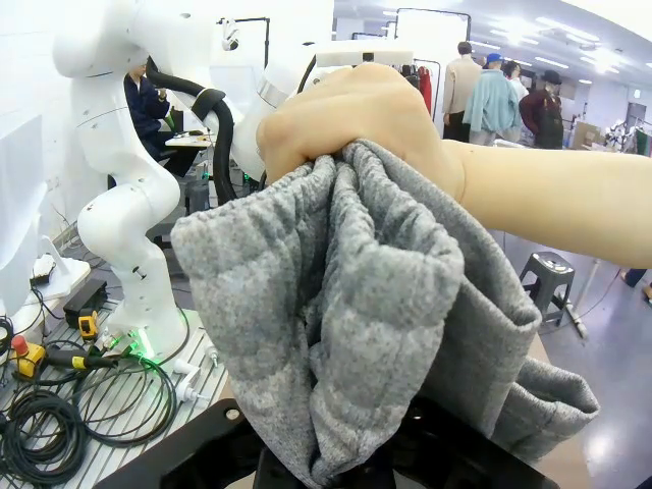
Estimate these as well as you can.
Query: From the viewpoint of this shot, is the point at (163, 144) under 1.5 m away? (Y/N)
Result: N.
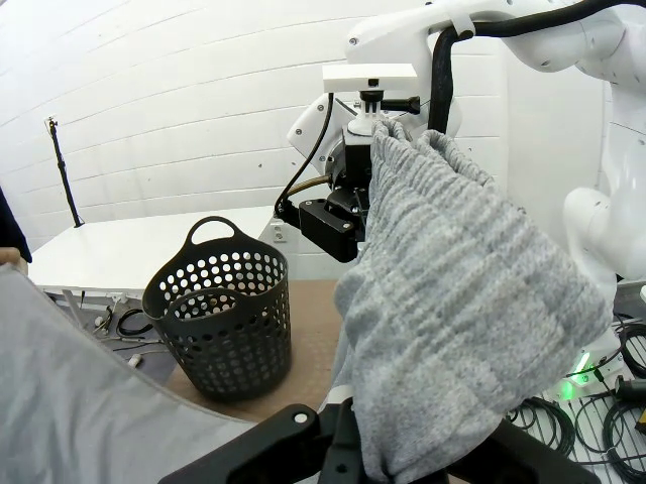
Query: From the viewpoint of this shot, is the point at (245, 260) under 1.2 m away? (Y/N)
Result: Y.
